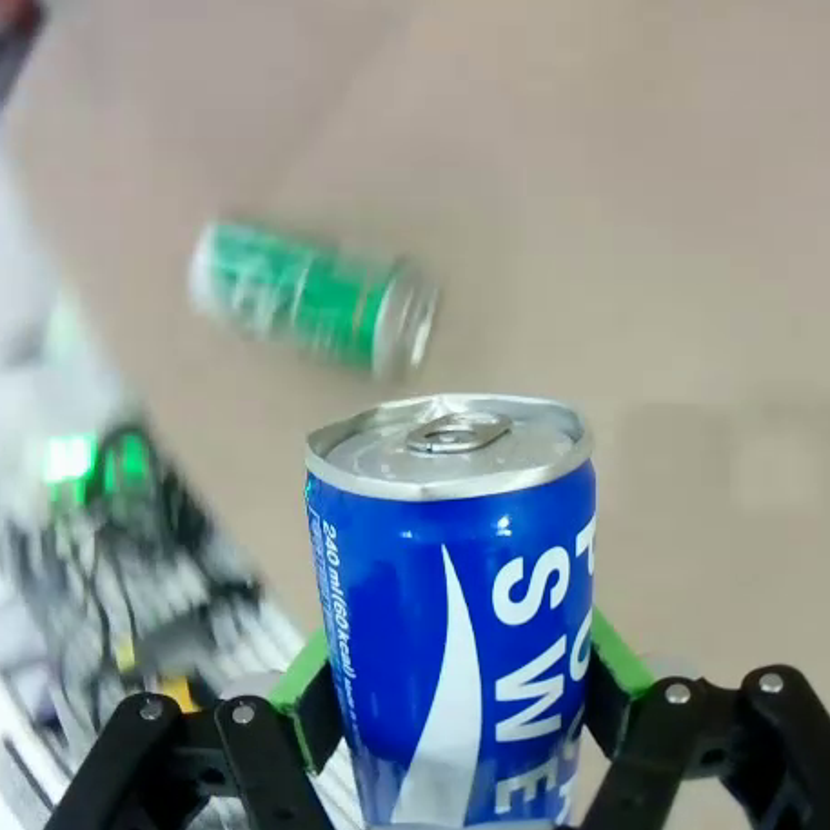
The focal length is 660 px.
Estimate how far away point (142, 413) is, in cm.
42.5
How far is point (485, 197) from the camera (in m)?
0.320
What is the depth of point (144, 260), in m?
0.419
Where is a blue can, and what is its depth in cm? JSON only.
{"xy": [449, 602], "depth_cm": 9.4}
